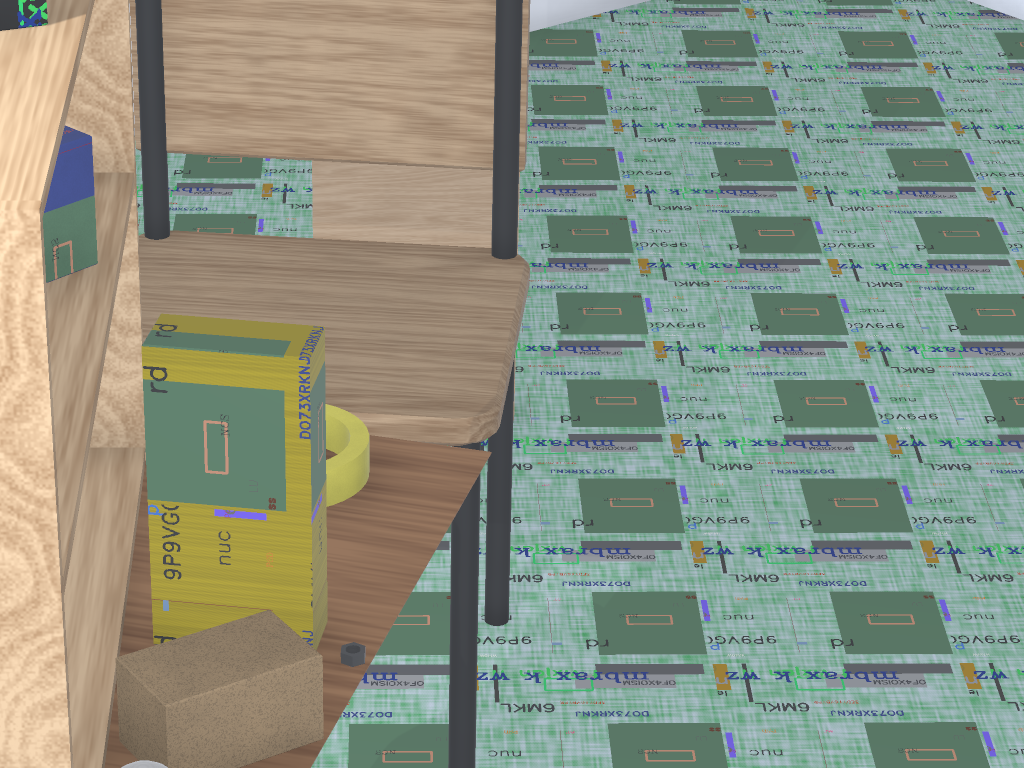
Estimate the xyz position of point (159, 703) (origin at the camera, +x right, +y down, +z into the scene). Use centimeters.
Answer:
(-17.3, 15.7, 142.6)

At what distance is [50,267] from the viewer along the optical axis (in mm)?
1531

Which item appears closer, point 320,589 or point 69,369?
point 69,369

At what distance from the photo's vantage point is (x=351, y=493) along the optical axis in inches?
67.73

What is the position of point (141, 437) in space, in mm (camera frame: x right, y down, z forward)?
(-223, 32, 1750)

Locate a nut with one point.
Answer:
(353,654)

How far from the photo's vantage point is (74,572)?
5.307 feet

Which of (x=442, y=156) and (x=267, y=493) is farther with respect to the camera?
(x=442, y=156)

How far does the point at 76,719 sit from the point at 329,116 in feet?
5.46

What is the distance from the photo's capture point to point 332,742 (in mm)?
3110

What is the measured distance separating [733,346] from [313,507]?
252.3cm

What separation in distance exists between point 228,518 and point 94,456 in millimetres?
239

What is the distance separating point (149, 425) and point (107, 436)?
0.25 metres

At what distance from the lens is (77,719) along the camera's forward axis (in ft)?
4.87

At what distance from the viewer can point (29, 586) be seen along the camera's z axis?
4.083ft

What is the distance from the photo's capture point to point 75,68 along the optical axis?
1.32m

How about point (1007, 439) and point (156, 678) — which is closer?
point (156, 678)

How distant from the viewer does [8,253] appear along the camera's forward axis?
117.5 centimetres
